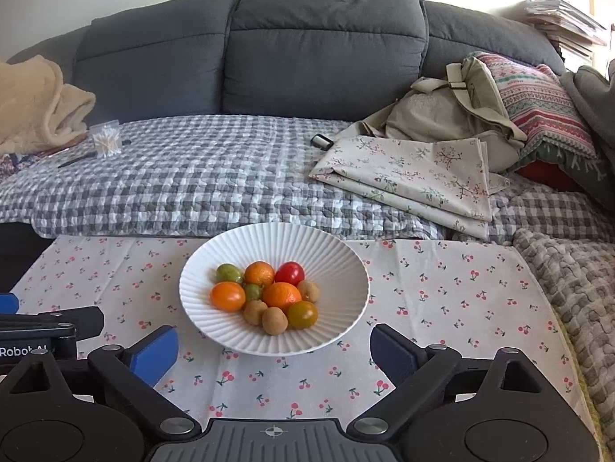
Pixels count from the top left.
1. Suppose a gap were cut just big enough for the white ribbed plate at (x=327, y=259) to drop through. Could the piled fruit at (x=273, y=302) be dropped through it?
yes
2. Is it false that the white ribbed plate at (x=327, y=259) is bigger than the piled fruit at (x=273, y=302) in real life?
no
